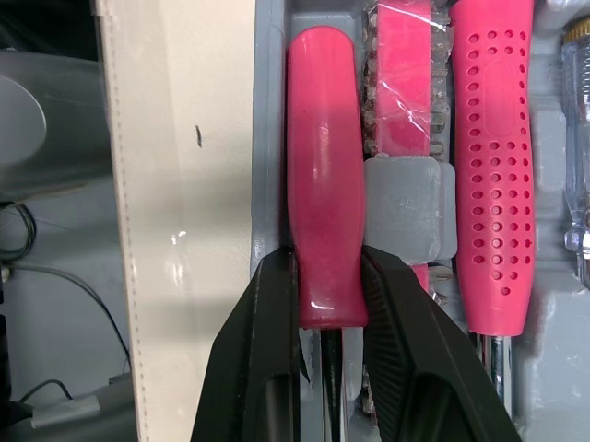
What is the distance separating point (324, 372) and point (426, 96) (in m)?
0.08

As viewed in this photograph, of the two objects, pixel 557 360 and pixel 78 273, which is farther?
pixel 78 273

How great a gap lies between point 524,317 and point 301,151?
77 millimetres

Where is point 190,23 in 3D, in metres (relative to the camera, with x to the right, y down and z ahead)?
(-0.036, -0.065, 0.124)

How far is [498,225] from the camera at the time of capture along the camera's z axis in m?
0.10

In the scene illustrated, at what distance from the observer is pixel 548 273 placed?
0.353 ft

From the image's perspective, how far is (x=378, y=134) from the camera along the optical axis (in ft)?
0.34

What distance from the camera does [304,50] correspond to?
0.326 feet

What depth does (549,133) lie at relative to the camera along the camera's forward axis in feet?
0.35

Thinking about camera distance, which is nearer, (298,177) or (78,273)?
(298,177)

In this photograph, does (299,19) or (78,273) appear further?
(78,273)

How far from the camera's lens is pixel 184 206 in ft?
0.40

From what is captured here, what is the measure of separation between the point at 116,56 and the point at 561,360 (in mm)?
171

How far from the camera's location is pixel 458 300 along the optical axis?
0.359 ft

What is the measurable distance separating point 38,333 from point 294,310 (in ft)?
2.96

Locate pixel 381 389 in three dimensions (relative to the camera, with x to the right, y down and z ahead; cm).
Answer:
(1.8, 3.6, 7.3)

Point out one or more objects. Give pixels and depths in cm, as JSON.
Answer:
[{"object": "smooth pink handle", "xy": [318, 184], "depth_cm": 9.0}, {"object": "dotted screwdriver", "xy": [490, 166], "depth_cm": 10.0}]

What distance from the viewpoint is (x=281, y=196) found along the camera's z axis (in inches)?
4.08
